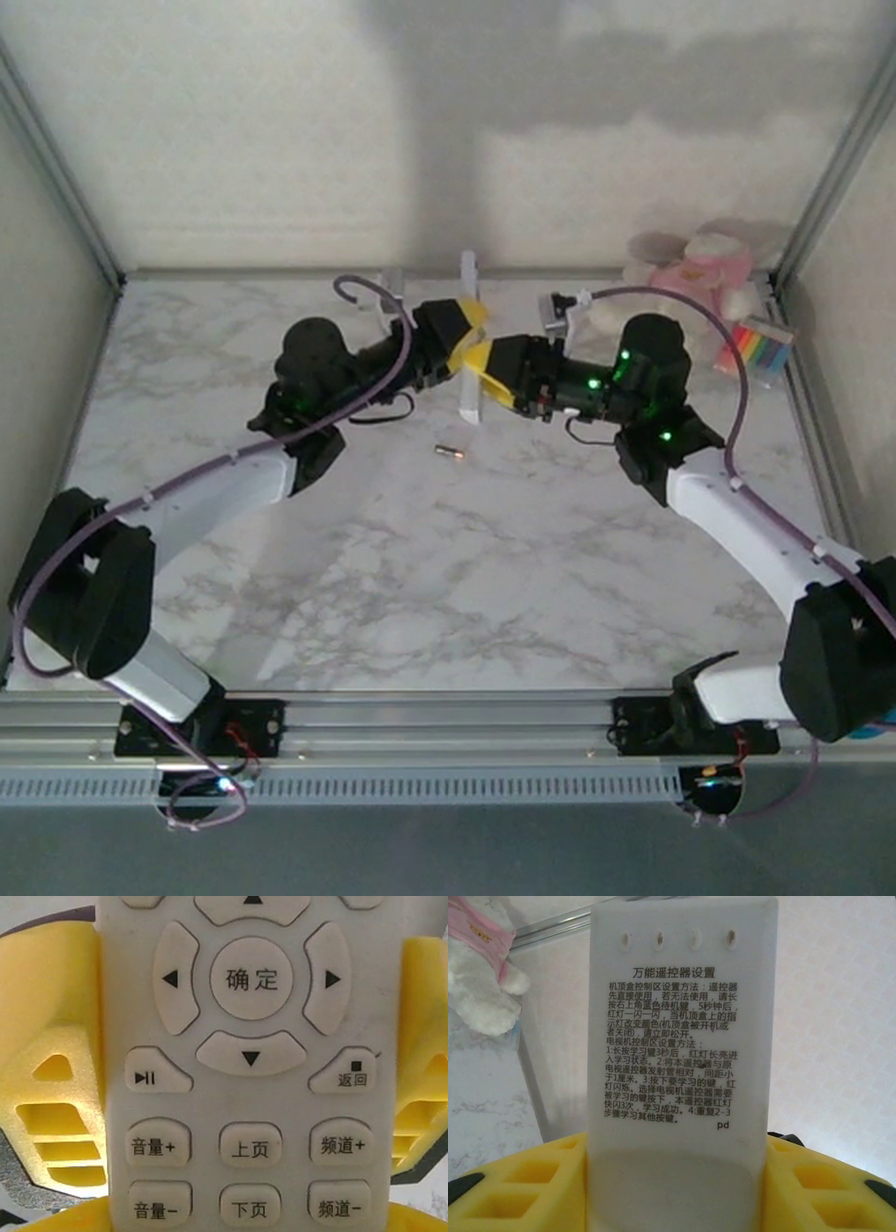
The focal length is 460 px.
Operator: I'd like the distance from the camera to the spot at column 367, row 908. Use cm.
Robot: 6.8
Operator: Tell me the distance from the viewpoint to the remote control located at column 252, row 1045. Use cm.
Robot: 7.2
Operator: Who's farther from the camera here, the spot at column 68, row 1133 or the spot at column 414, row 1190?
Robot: spot at column 414, row 1190
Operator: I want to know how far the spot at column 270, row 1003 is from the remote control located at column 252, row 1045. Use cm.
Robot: 0.7
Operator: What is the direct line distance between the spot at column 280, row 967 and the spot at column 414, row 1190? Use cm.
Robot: 57.1
